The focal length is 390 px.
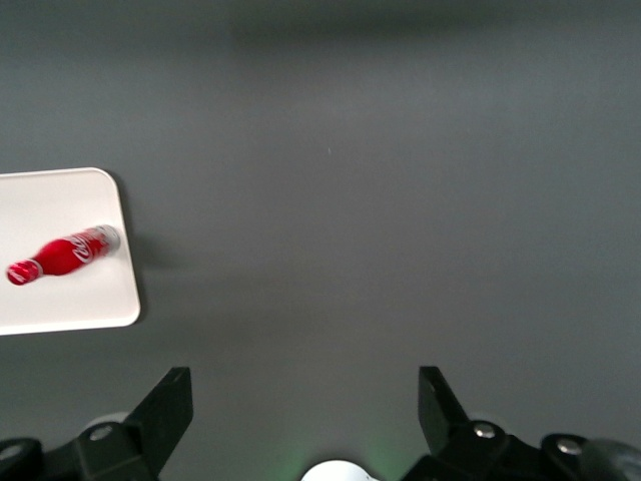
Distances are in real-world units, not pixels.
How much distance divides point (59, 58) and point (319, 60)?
38.8cm

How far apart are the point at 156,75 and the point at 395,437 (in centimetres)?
74.1

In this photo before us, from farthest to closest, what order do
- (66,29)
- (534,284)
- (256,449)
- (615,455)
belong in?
(256,449)
(534,284)
(66,29)
(615,455)

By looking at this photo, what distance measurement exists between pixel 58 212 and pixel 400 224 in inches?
21.64

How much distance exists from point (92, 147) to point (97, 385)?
0.412 metres

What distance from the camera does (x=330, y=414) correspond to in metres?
0.705

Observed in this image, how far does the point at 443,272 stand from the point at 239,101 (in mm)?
428

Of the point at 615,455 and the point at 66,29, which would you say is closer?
the point at 615,455

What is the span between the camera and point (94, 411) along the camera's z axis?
27.13 inches

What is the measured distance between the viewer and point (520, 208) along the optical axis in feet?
2.060

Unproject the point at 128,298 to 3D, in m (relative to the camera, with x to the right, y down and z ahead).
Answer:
(-0.330, 0.096, 0.645)

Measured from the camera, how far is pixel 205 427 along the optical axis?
0.705 metres

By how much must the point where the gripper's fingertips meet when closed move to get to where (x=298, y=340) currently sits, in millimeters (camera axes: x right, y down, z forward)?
(-36, 119, 518)

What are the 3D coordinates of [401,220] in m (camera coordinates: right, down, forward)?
(0.124, -0.033, 0.631)

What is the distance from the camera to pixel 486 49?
58.1 centimetres

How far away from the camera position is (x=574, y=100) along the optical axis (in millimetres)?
596

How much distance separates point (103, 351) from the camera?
66.5cm

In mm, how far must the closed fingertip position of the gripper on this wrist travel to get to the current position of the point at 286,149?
497

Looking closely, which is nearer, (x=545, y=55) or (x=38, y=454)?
(x=38, y=454)

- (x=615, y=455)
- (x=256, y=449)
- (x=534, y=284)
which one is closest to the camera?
(x=615, y=455)

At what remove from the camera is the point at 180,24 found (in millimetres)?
566

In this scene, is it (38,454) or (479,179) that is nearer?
(38,454)

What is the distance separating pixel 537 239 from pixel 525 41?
0.311 metres

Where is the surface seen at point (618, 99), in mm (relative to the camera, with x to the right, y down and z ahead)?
(458, -221, 596)

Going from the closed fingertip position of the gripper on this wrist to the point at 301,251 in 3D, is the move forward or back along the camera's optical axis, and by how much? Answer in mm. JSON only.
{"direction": "forward", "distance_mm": 485}

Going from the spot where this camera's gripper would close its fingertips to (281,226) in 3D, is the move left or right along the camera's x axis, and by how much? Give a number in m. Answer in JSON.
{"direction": "left", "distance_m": 0.060}

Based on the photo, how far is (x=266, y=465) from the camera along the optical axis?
72.6 centimetres
